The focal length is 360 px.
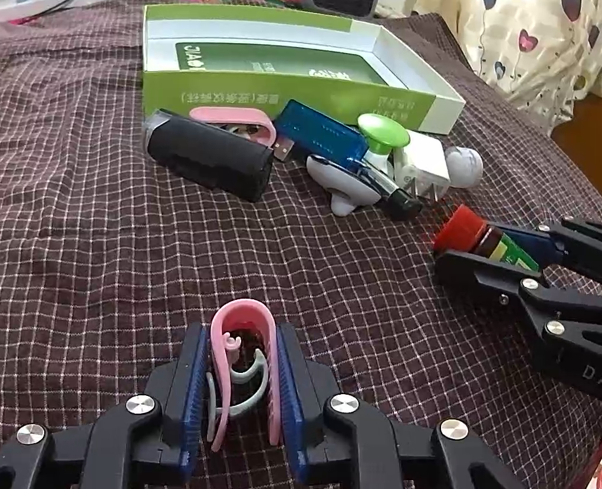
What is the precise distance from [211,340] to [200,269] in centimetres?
4.0

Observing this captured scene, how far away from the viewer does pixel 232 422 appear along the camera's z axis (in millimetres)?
108

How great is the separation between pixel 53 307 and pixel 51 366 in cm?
2.5

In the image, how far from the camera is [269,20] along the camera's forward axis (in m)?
0.295

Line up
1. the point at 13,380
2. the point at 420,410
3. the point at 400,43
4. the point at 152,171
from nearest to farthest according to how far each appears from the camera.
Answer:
the point at 13,380 < the point at 420,410 < the point at 152,171 < the point at 400,43

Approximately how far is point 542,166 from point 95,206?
359 mm

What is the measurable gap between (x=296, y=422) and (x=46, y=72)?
0.989 feet

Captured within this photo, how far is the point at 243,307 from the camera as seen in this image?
4.57 inches

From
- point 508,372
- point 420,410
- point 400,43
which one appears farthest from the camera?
point 400,43

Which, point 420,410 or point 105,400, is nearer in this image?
point 105,400

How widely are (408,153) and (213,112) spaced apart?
115mm

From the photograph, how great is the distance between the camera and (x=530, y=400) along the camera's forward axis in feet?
0.459

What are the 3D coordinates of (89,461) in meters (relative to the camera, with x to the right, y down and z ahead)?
(-0.037, 0.042, 0.051)

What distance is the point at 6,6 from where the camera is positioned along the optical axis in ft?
1.005

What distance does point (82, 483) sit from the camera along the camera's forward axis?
1.77 inches

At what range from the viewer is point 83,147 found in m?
0.174

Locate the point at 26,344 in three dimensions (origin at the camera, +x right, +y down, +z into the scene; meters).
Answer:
(-0.098, 0.038, 0.100)

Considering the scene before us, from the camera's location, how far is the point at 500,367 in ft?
0.486

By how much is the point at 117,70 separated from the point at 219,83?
0.339ft

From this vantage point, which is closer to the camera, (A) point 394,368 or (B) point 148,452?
(B) point 148,452

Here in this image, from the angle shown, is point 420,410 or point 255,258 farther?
point 255,258

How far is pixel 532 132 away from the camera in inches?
14.35

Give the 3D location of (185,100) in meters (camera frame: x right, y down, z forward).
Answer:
(-0.063, -0.082, 0.187)
